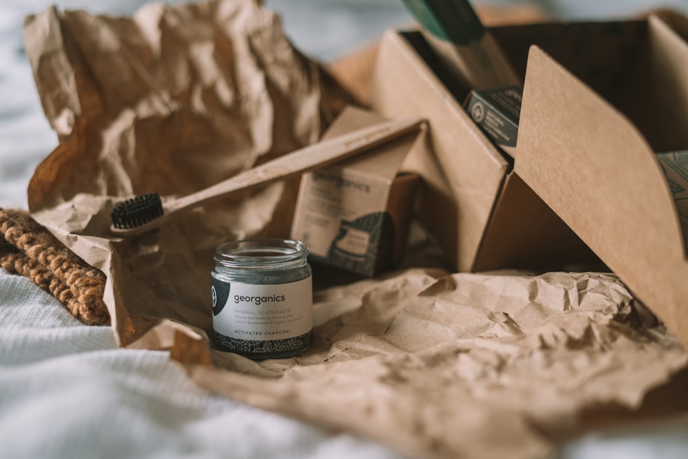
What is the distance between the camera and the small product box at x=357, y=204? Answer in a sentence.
The small product box at x=357, y=204 is at a depth of 54.3cm.

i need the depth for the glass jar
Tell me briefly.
The glass jar sits 47.0cm from the camera.

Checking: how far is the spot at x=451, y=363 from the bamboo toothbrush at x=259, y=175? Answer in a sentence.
The spot at x=451, y=363 and the bamboo toothbrush at x=259, y=175 sit about 16.3cm from each other.

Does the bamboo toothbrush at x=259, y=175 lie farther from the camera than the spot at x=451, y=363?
Yes.

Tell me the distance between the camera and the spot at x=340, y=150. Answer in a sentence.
The range from the camera to the spot at x=340, y=150 is 54.0cm.

